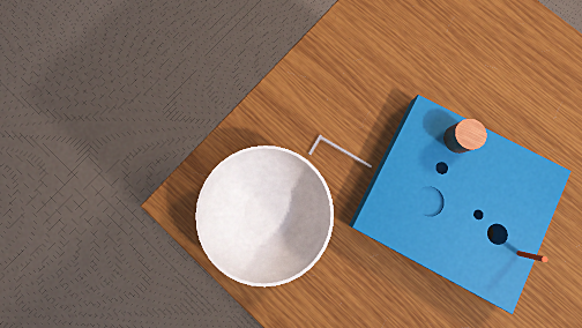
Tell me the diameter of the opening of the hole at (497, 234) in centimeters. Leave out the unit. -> 2.2
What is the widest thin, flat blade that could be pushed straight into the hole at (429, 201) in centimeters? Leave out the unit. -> 3.2
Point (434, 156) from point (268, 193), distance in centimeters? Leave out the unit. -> 18.9
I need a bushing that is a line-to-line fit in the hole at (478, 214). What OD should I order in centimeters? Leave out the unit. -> 1.1
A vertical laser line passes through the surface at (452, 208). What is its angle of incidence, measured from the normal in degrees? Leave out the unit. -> 0
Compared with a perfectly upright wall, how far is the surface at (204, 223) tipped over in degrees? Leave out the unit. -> 18
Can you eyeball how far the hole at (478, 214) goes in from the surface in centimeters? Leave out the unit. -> 1.9
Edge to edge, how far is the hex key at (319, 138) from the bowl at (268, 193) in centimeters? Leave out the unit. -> 3.0
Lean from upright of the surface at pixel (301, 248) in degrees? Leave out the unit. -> 36
